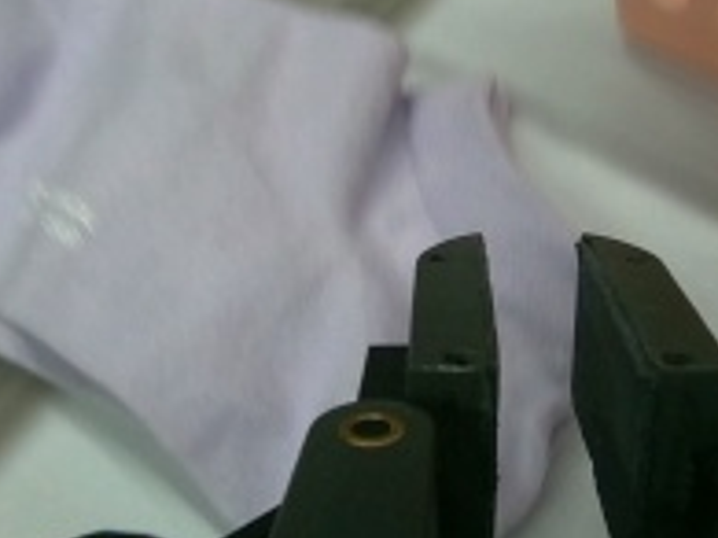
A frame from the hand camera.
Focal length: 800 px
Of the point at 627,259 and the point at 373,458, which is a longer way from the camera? It's the point at 627,259.
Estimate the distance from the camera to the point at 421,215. I'd estimate 14.9cm.
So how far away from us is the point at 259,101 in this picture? I'd estimate 16.1cm.
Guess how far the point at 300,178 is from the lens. Estimated at 14.9cm.
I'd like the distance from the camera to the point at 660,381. The point at 660,381 sits about 7.0cm away.
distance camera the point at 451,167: Depth: 15.1cm.
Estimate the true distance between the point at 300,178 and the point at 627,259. My estimate is 7.3cm.
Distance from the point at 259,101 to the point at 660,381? Just about 11.1cm.
